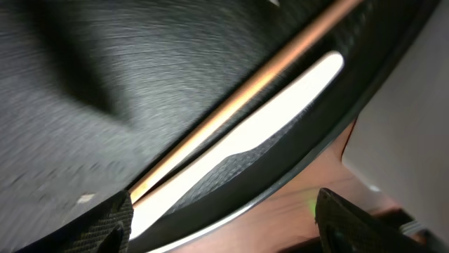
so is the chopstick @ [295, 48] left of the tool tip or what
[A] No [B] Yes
[A]

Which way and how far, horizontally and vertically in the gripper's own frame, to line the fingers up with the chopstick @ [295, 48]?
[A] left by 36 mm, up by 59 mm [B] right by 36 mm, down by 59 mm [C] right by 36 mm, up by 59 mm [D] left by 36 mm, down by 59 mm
[C]

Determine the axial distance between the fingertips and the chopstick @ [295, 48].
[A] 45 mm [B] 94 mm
[A]

